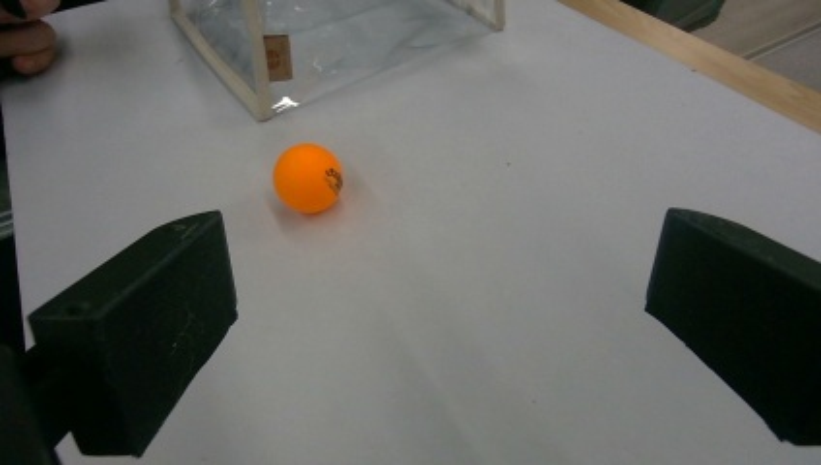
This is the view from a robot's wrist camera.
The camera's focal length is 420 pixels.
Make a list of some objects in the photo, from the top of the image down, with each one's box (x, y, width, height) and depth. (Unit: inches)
1. clear plastic bag: [170, 0, 333, 120], 11.4 in
2. orange ping pong ball: [273, 143, 70, 70], 9.1 in

